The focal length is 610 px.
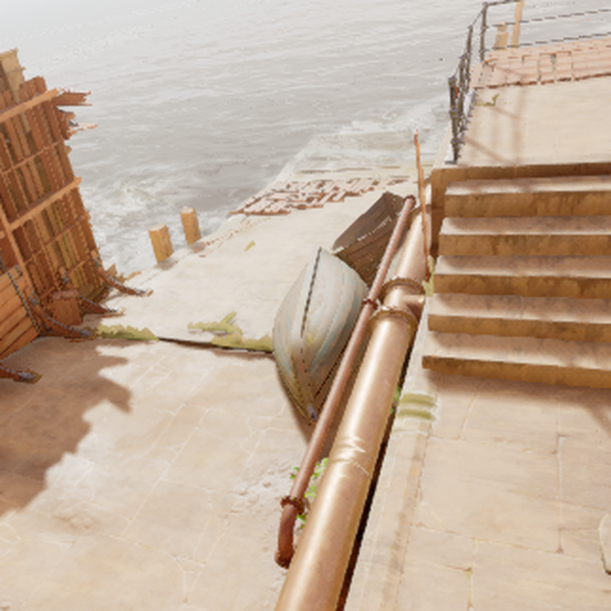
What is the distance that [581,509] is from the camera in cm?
512

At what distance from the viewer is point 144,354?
36.0 ft

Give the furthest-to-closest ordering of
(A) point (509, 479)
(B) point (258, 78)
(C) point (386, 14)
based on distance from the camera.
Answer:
(C) point (386, 14), (B) point (258, 78), (A) point (509, 479)

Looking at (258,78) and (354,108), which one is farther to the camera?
(258,78)

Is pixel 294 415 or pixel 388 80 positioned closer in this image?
pixel 294 415

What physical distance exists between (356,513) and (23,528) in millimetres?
4225

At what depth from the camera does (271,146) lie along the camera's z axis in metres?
34.8

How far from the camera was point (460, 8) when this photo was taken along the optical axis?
210 feet

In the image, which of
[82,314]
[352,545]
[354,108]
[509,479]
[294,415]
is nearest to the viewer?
[509,479]

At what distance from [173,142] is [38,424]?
32048 millimetres

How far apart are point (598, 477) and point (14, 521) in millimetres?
6521

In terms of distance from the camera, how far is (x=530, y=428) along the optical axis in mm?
5960

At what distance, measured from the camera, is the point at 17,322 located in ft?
37.7

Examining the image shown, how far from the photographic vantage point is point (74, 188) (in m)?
13.4

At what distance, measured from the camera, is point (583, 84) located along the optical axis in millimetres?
10303

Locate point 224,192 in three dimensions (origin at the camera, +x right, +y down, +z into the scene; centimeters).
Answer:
(-405, -534, 2933)

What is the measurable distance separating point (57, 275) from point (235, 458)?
720 centimetres

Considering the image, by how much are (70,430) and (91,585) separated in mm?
3151

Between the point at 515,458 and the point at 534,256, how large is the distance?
8.61ft

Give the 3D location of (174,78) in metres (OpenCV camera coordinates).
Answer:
(-12.52, -21.01, 57.55)

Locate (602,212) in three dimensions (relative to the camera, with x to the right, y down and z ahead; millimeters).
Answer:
(3164, -965, 7441)

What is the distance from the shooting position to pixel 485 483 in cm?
541

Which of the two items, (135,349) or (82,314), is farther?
(82,314)
